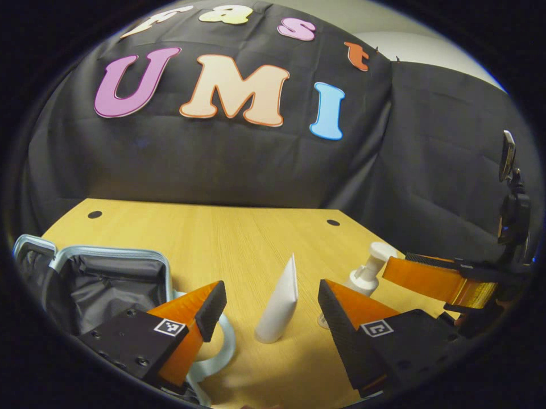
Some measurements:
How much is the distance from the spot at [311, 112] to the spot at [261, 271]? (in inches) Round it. 24 inches
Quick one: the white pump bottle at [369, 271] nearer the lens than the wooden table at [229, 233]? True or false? true
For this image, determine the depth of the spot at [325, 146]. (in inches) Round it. 26 inches
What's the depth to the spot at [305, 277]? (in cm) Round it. 33 centimeters
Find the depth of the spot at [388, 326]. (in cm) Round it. 5 centimeters
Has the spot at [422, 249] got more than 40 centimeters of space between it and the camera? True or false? true
